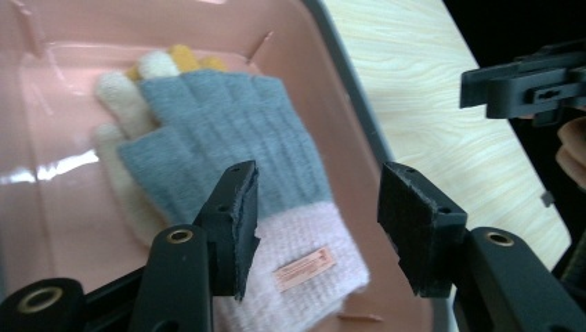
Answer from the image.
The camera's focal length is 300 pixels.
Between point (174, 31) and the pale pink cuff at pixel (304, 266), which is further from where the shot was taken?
point (174, 31)

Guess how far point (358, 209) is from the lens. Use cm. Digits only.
21.9

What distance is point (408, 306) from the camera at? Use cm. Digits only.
19.2

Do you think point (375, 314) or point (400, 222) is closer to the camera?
point (400, 222)

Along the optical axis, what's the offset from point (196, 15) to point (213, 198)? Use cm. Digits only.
-13.9

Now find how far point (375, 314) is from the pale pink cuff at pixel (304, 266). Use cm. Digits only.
10.6

